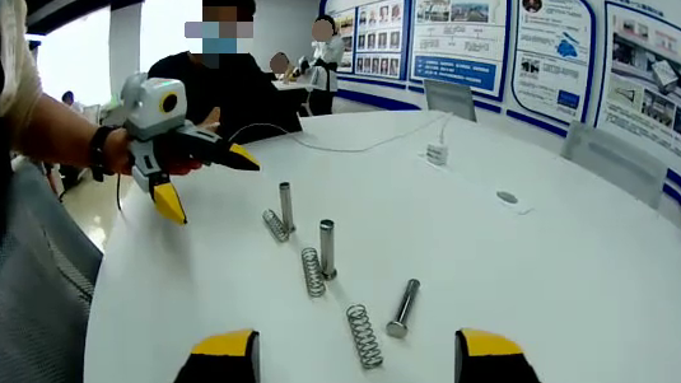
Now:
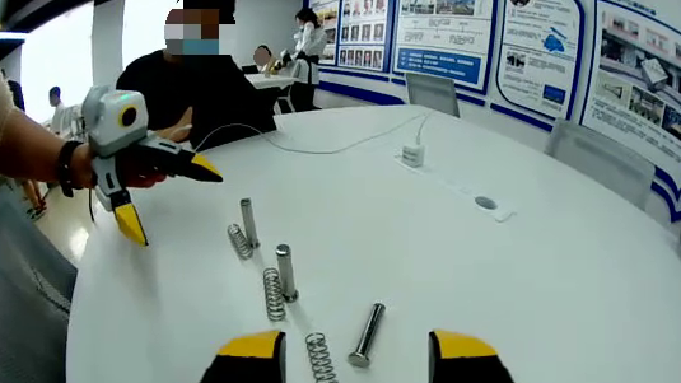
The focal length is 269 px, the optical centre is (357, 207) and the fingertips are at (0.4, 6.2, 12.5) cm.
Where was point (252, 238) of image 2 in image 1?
[289, 222]
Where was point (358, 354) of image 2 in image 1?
[397, 323]
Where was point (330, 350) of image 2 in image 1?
[371, 321]
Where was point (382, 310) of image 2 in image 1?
[417, 285]
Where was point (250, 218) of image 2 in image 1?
[288, 202]
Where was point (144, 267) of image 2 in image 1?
[177, 247]
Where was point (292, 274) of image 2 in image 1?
[332, 251]
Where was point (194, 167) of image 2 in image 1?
[231, 155]
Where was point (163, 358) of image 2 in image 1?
[195, 332]
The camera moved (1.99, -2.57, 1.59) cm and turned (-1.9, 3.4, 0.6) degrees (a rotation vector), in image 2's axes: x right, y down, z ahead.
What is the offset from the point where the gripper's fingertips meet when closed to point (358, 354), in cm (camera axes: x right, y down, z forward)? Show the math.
In image 1: (397, 323)
Lens distortion: too large to triangulate
Depth by eye: about 17.1 cm
Right of the camera: about 0.0 cm
Down from the camera: about 10.5 cm
From the fingertips = (right, down, depth) - fingertips = (0.0, 10.5, 17.1) - (0.4, 6.2, 12.5) = (-0.4, 4.3, 4.6) cm
Between the fingers? no
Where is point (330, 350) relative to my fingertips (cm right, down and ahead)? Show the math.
In image 1: (371, 321)
Lens distortion: too large to triangulate
Depth by eye: about 18.6 cm
Right of the camera: about -2.1 cm
Down from the camera: about 11.0 cm
From the fingertips = (right, down, depth) - fingertips = (-2.1, 11.0, 18.6) - (0.4, 6.2, 12.5) = (-2.5, 4.8, 6.1) cm
Between the fingers? no
